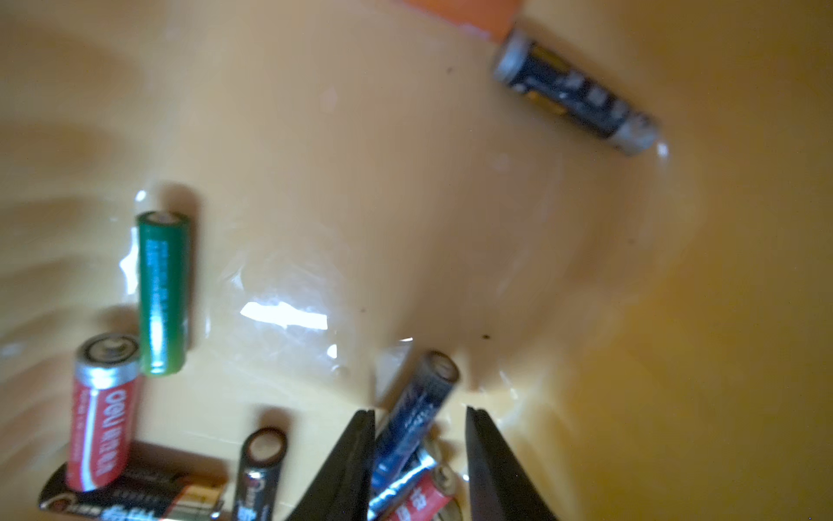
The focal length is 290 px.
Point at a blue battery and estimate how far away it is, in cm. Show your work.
Position in the image: (429, 387)
Edges: (390, 413), (426, 434)
Size in the image = sqrt((426 - 390)^2 + (434 - 413)^2) = 42 px
Actual size ≈ 1.3 cm
Depth = focal length * actual size / size in the image = 290 * 1.3 / 42 = 9.0 cm
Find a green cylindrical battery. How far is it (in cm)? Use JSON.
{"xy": [163, 226], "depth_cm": 6.7}
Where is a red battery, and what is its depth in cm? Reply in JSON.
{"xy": [105, 391], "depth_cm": 7.7}
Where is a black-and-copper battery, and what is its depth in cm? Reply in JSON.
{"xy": [536, 73], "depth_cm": 6.3}
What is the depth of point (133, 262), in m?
0.08
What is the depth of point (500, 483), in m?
0.06
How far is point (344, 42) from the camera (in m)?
0.06
